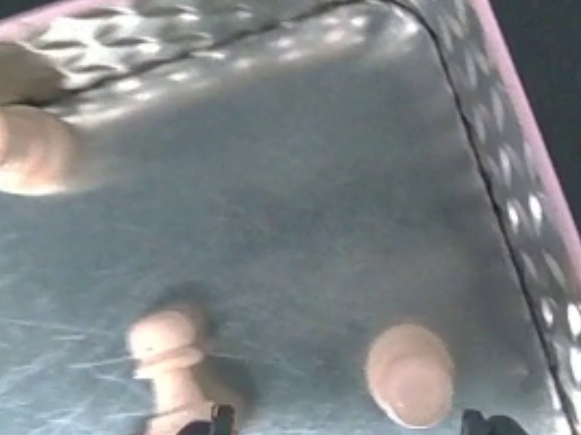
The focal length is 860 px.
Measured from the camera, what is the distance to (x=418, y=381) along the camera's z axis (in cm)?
13.8

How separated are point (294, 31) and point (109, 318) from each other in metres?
0.065

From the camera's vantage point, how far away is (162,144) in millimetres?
164

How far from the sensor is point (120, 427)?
0.534 feet

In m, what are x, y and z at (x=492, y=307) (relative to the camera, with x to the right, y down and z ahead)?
(0.038, 0.017, 0.160)

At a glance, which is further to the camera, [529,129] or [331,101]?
[331,101]

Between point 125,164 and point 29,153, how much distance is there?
0.022 metres

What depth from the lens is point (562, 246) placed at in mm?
121

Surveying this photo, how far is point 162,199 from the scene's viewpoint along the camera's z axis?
0.163m

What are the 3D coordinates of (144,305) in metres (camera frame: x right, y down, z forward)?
(-0.027, 0.016, 0.163)

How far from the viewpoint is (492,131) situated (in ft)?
0.467

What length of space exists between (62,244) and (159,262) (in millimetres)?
19

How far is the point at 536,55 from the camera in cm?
16.3

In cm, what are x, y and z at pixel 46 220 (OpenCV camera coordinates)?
(-4.6, 0.0, 16.4)

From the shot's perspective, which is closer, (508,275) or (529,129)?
(529,129)

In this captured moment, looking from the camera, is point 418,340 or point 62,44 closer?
point 62,44

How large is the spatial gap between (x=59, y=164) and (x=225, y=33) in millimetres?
39

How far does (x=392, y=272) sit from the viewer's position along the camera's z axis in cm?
16.1

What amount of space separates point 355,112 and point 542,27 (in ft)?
0.133

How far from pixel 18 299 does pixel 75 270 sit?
0.039ft

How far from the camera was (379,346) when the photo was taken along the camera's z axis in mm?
159
